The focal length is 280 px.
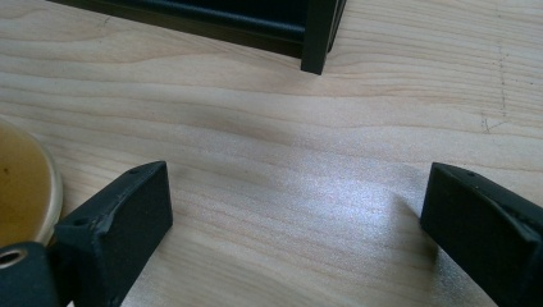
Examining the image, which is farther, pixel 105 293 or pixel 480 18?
pixel 480 18

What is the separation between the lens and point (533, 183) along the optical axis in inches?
5.46

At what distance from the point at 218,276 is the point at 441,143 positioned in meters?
0.134

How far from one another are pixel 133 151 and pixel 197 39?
8.7 cm

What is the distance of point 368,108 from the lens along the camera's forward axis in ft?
0.527

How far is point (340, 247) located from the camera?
0.435ft

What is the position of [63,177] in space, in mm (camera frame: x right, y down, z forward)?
(-117, 14, 155)

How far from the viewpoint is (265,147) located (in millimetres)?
155

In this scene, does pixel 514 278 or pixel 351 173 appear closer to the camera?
pixel 514 278

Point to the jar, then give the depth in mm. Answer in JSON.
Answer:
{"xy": [23, 186], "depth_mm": 130}

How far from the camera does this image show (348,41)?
18.1cm

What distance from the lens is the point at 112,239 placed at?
6.6 centimetres

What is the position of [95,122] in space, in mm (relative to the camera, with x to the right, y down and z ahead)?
(-107, -19, 168)

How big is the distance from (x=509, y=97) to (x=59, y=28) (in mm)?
298

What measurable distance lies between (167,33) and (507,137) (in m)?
0.217

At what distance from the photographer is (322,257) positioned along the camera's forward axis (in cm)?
13.2

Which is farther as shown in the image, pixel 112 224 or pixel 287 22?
pixel 287 22

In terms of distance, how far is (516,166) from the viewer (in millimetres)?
142

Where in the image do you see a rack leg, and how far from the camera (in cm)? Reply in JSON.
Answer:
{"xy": [318, 39], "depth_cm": 14.7}
